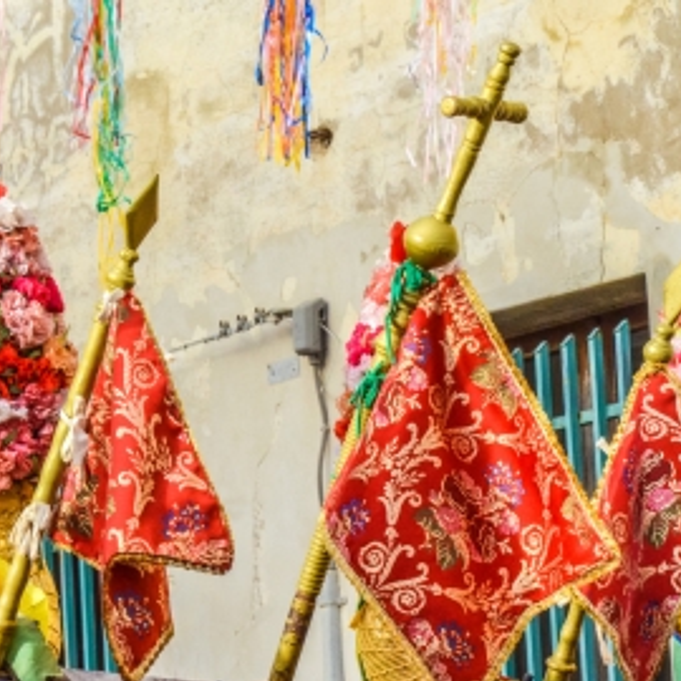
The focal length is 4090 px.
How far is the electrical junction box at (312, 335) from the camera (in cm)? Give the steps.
Edge pixels: (317, 298), (317, 365)
Physical size: about 19.4 cm
Size in the image = 365 - 298 = 67 px
Distance = focal length * physical size / size in the image = 4090 * 19.4 / 67 = 1184.3 cm
